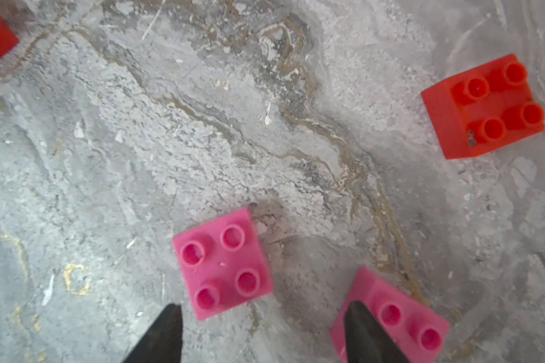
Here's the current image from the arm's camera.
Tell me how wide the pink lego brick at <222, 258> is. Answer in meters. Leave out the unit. 0.032
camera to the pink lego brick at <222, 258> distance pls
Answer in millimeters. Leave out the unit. 121
